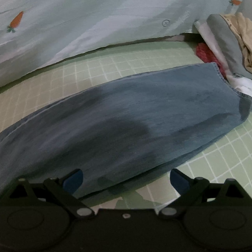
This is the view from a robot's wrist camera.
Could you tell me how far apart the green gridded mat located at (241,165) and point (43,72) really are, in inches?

22.5 in

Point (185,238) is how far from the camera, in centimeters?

3.6 cm

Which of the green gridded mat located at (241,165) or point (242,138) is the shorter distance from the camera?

the green gridded mat located at (241,165)

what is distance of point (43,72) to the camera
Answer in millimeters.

383 mm

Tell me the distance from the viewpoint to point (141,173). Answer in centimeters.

20.2 cm

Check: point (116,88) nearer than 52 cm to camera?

yes

